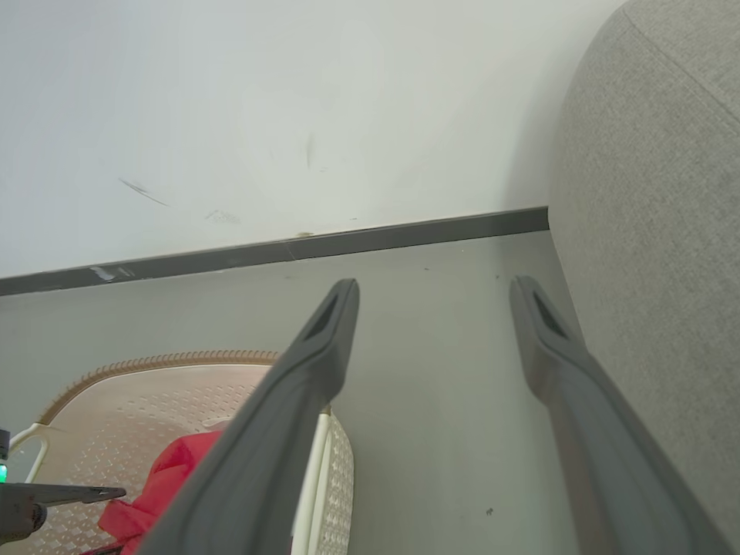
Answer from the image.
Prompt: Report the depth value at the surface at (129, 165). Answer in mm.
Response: 533 mm.

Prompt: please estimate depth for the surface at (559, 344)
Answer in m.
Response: 0.076 m.

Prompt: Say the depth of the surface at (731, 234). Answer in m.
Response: 0.137 m.

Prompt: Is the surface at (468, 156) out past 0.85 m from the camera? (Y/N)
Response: N.

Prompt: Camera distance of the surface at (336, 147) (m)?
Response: 0.473 m.

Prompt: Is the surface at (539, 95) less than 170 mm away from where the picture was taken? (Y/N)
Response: N.

